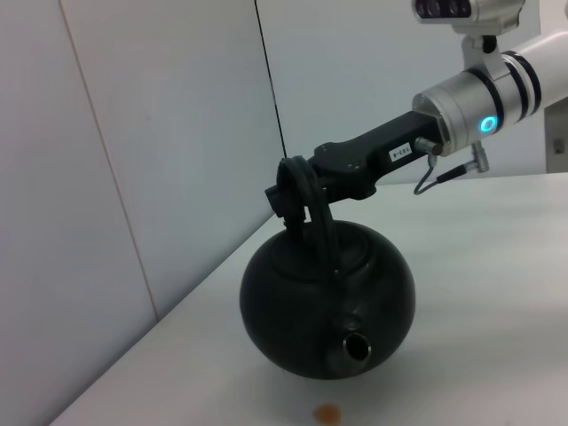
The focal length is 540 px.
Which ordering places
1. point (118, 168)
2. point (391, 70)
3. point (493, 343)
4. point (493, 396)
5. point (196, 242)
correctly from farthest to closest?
point (391, 70) → point (196, 242) → point (118, 168) → point (493, 343) → point (493, 396)

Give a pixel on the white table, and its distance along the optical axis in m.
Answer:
[497, 294], 0.510 m

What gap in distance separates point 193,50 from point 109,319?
0.354 meters

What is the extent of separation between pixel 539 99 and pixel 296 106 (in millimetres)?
513

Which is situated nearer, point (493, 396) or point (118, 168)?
point (493, 396)

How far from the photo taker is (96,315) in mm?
535

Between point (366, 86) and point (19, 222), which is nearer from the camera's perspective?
point (19, 222)

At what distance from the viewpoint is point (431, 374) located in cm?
42.2

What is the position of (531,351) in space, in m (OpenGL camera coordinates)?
(0.196, -0.106, -0.423)

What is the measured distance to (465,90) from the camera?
0.409 meters

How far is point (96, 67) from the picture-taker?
0.541 m

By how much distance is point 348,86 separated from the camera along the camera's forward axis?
2.771ft

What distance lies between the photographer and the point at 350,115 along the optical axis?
0.863 metres

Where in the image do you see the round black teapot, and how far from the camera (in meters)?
(328, 301), 0.359 meters

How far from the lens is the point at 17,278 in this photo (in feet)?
1.497

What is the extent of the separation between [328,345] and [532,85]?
0.247 meters

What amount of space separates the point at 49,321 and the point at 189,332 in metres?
0.141

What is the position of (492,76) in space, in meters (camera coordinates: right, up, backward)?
(0.158, 0.103, -0.404)

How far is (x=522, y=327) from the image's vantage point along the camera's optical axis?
45.4cm

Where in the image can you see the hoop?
(314, 213)
